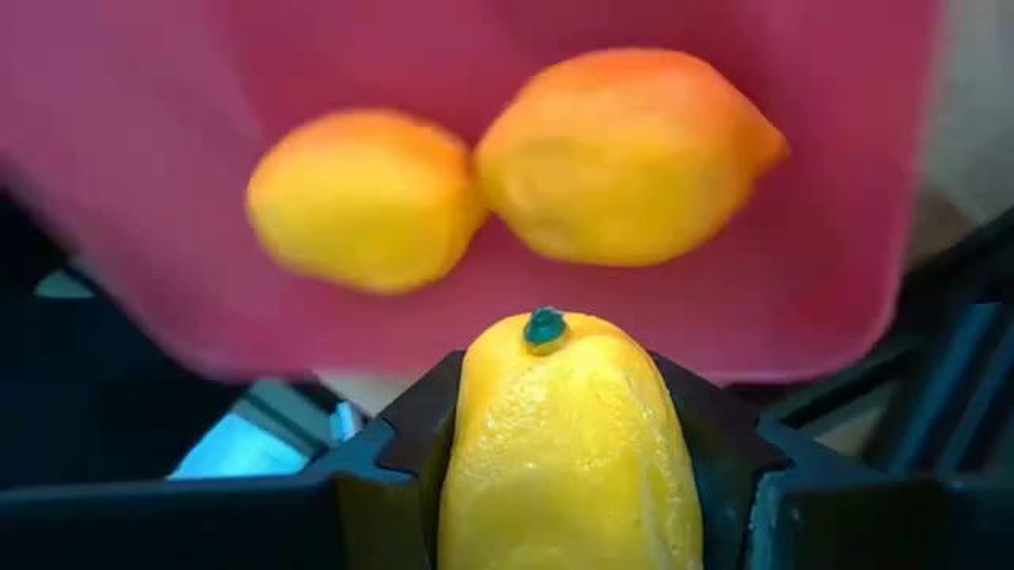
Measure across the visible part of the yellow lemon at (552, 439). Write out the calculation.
Real span ≈ 3.3 cm
Opposite edges: (453, 439), (682, 439)
Apparent span = 682 - 453 = 229 px
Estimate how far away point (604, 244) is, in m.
0.119
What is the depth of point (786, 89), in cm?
13.1
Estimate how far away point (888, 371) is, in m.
0.146
